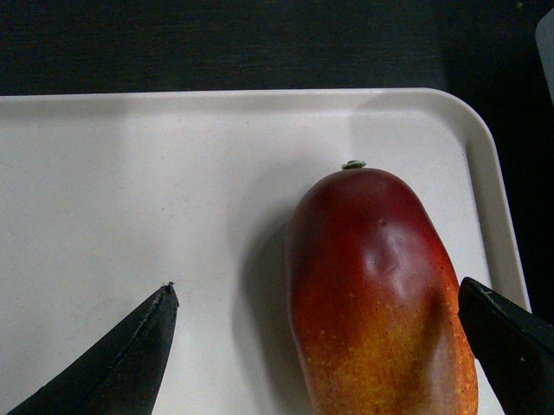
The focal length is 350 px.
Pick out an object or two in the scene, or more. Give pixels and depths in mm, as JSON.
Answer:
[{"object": "mango", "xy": [381, 303], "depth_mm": 101}]

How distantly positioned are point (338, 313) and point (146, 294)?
0.087m

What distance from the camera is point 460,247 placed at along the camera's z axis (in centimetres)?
16.4

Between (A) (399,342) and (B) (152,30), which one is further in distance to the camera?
(B) (152,30)

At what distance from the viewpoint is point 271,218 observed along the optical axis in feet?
0.523

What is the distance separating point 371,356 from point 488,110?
0.152 meters

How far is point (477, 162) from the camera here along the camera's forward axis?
170 mm

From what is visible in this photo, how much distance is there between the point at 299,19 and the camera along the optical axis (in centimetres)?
18.4

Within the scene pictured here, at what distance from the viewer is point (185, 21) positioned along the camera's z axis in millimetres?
178

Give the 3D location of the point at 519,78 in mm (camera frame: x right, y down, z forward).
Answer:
(129, -76, 189)

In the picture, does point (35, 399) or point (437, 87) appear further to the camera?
point (437, 87)

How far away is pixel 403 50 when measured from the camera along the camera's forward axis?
7.30 inches

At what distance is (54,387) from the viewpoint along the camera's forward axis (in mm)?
63

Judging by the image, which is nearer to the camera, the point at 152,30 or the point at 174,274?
the point at 174,274

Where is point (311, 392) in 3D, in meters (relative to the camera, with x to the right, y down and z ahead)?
(0.009, 0.057, 0.113)

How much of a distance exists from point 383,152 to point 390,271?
8.3 centimetres

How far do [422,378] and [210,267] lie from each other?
93 millimetres

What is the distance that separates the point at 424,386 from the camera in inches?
3.88
